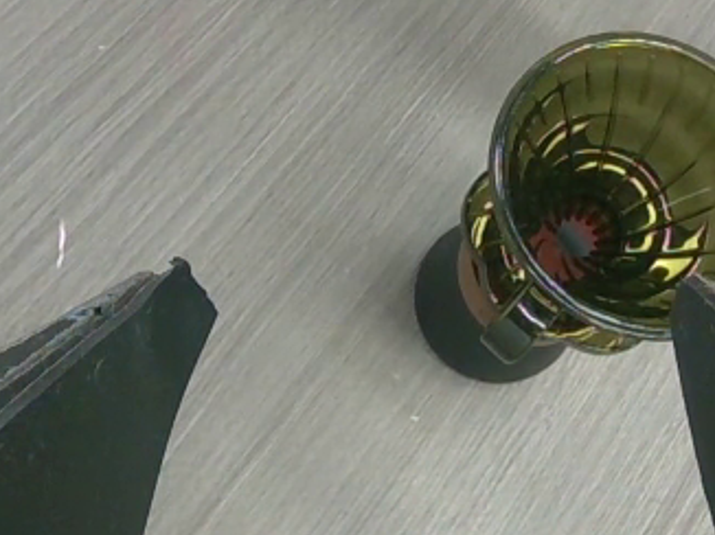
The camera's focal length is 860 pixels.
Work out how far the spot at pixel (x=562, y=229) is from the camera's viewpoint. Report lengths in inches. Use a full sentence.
Relative to the camera, the spot at pixel (x=562, y=229) sits at a depth of 13.6 inches.
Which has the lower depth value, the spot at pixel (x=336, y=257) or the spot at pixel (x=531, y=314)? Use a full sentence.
Of the spot at pixel (x=336, y=257) and the spot at pixel (x=531, y=314), the shallower in depth is the spot at pixel (x=531, y=314).
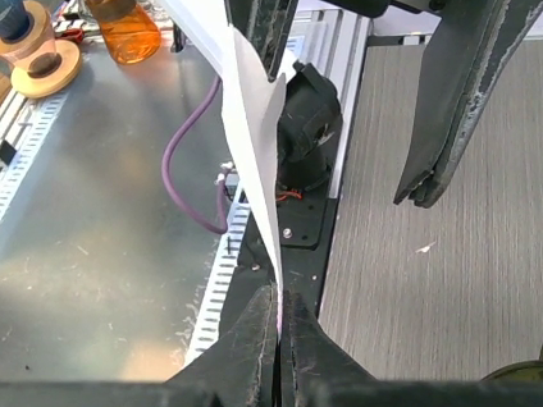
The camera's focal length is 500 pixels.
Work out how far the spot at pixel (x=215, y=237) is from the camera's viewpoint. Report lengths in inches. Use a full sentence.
Relative to the camera, the spot at pixel (x=215, y=237) sits at a depth of 23.4 inches.
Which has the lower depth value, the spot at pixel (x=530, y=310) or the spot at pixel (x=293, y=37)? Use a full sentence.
Of the spot at pixel (x=530, y=310) and the spot at pixel (x=293, y=37), the shallower in depth is the spot at pixel (x=530, y=310).
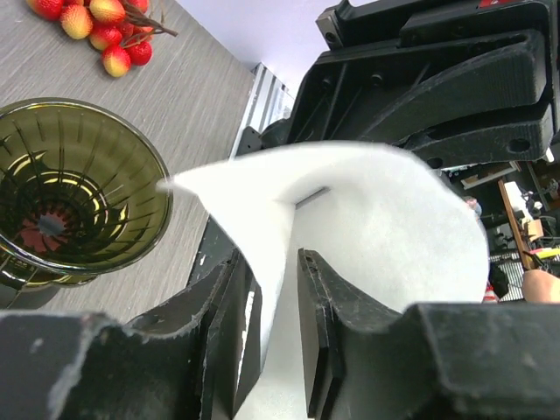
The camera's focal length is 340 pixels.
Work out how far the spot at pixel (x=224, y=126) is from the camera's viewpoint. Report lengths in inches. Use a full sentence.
Relative to the camera, the spot at pixel (x=224, y=126) sits at a depth of 24.0 inches.
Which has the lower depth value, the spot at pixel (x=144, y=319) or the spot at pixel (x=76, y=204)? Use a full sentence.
Of the spot at pixel (x=144, y=319) and the spot at pixel (x=76, y=204), the shallower in depth is the spot at pixel (x=144, y=319).
